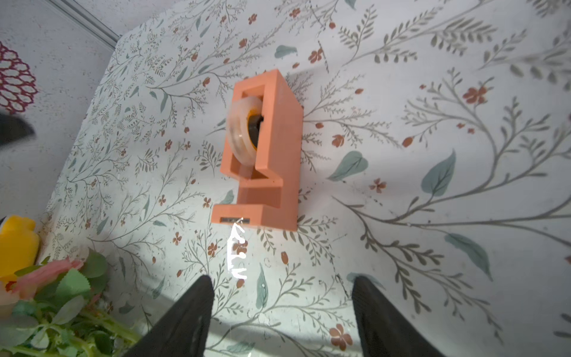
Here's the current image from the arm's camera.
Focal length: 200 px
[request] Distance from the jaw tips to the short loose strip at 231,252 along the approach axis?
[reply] Approx. 80 millimeters.
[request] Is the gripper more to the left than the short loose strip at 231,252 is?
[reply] No.
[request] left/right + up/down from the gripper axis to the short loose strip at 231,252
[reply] Left: 53 millimeters, down: 63 millimeters.
